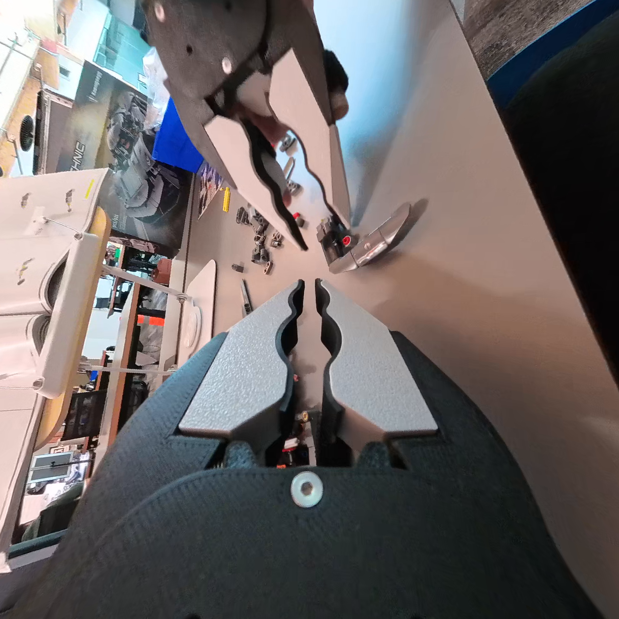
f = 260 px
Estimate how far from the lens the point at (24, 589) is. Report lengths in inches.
19 inches.
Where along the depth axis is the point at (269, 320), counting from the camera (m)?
0.10 meters.
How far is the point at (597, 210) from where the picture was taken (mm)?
160 millimeters.
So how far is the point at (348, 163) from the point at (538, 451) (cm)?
22 centimeters.
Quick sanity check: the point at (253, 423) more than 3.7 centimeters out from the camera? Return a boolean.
True
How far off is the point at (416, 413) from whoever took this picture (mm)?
67 millimeters.
